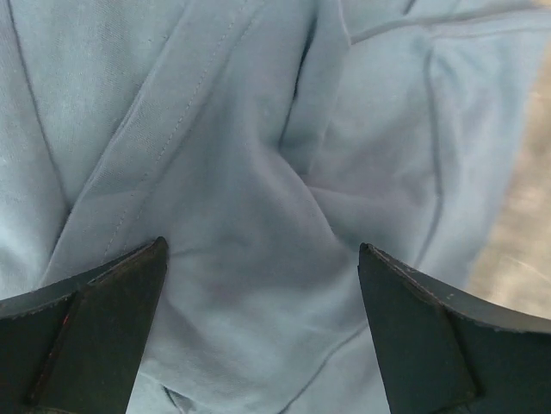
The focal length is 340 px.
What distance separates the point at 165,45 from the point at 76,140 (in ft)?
0.164

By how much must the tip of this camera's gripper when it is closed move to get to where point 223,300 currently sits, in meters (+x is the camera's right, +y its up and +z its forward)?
(-0.018, -0.025, 0.009)

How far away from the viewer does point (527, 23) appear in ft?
0.612

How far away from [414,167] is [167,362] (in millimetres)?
158

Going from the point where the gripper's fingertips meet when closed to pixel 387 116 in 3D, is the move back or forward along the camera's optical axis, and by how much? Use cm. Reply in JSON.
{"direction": "forward", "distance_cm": 2.1}

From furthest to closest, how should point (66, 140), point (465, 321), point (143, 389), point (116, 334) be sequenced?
1. point (143, 389)
2. point (66, 140)
3. point (116, 334)
4. point (465, 321)

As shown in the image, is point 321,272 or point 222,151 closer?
point 222,151

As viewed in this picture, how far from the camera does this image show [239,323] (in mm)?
162

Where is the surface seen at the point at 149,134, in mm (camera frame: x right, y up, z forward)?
(-49, 30, 133)

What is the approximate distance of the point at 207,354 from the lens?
0.161 meters

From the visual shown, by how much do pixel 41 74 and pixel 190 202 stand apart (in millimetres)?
71

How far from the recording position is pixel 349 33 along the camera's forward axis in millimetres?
158

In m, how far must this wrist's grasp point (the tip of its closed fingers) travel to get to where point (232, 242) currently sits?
0.014

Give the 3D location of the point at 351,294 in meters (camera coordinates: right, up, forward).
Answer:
(0.040, -0.044, 0.173)

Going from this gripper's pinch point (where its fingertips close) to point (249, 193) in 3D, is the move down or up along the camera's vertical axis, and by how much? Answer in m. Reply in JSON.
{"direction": "up", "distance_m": 0.024}

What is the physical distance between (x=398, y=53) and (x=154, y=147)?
0.127 metres

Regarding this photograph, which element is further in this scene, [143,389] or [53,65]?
[143,389]

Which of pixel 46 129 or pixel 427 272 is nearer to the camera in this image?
pixel 46 129

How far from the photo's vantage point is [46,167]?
126mm

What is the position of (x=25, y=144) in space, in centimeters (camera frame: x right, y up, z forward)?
(-9.1, 2.4, 12.2)

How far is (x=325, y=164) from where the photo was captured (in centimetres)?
16.6

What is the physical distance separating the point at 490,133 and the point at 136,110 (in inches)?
7.53

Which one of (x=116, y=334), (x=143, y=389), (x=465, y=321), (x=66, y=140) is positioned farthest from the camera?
(x=143, y=389)

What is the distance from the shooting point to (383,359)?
0.376 feet

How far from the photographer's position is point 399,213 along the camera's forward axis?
0.178 meters

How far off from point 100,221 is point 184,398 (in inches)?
3.78

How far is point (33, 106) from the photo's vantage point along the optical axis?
0.399 feet
